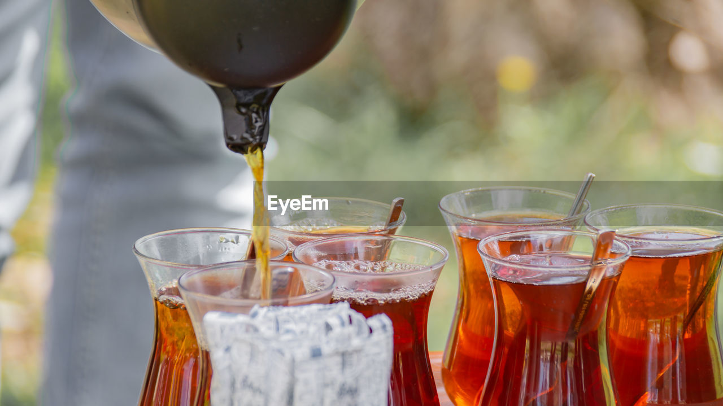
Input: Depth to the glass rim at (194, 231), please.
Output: About 46.8 centimeters.
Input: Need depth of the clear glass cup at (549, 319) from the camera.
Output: About 42.0 centimeters.
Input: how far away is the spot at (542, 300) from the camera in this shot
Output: The camera is 41.7 centimeters from the spot at (542, 300).
